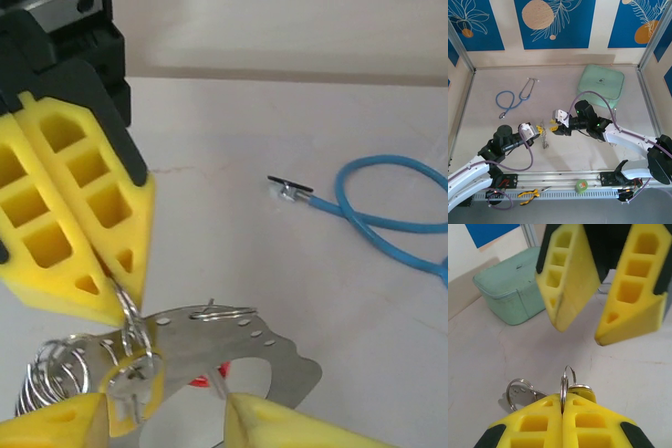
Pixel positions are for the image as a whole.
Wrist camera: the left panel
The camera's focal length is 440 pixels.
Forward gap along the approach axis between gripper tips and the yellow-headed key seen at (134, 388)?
29 mm
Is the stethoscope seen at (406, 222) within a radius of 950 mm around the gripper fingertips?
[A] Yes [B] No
[A] Yes
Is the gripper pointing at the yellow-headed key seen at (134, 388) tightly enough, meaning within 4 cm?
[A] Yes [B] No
[A] Yes
